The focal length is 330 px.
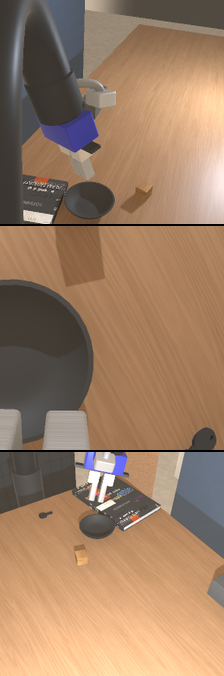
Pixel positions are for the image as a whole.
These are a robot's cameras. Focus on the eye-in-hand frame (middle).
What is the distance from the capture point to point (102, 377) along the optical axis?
0.211 meters

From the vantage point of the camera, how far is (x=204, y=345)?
0.238 m

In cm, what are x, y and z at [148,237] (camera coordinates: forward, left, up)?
(21.8, -2.6, 6.8)

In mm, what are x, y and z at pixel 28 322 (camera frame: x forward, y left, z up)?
(189, 48, 9)

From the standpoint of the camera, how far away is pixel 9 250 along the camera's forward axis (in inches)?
7.37

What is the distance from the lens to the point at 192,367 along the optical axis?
23.6 centimetres

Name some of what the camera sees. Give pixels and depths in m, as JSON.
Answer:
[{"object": "bowl", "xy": [10, 355], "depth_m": 0.186}, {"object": "key", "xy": [198, 445], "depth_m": 0.238}]

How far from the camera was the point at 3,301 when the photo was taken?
0.583ft

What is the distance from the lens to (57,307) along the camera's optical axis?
7.17 inches

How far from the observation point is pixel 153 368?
8.82 inches

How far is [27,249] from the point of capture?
0.626 ft
